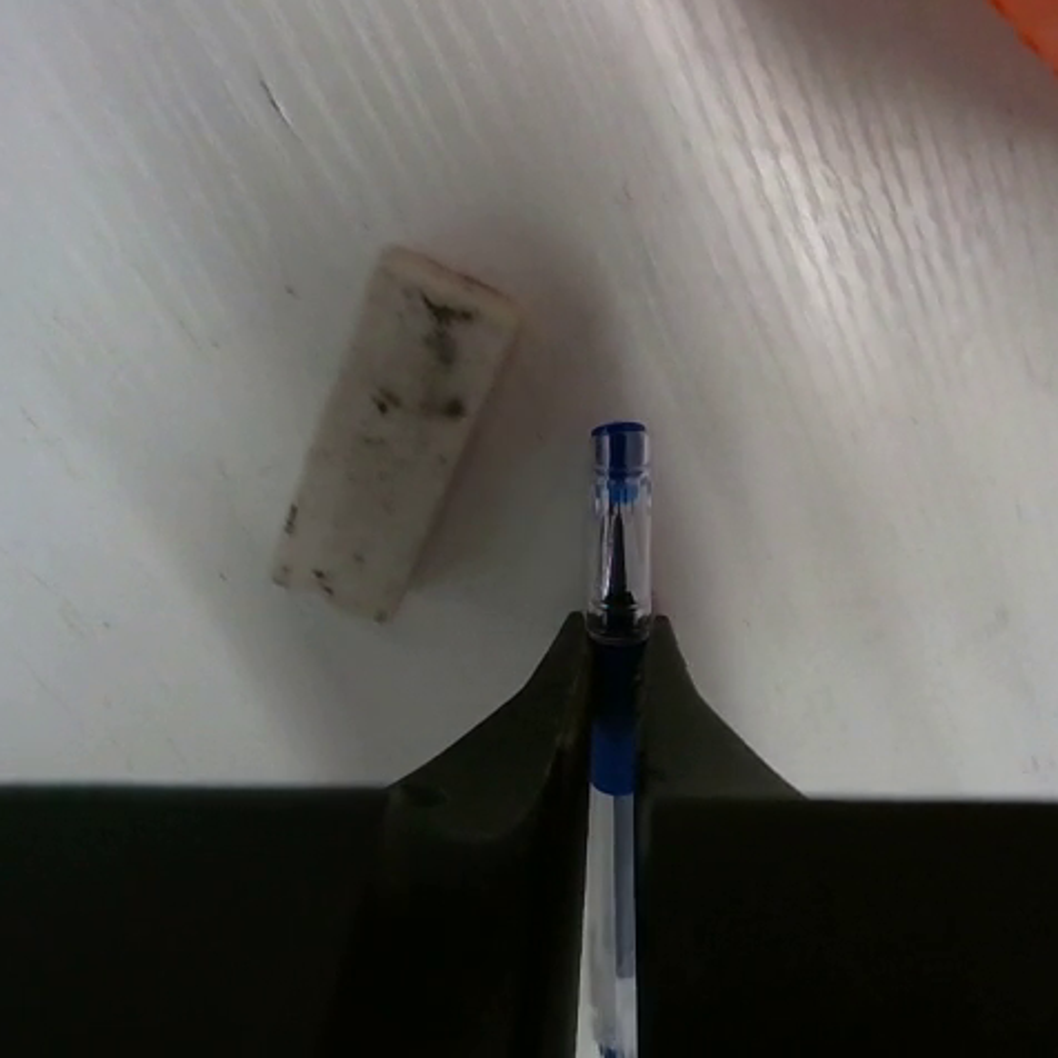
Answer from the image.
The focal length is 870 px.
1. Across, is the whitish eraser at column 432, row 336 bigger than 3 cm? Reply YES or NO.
NO
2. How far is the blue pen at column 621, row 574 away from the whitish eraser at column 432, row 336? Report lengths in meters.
It's about 0.044 m.
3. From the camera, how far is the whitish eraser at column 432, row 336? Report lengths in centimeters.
11.8 cm.
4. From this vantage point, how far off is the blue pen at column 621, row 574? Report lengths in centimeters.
Looks like 13.2 cm.
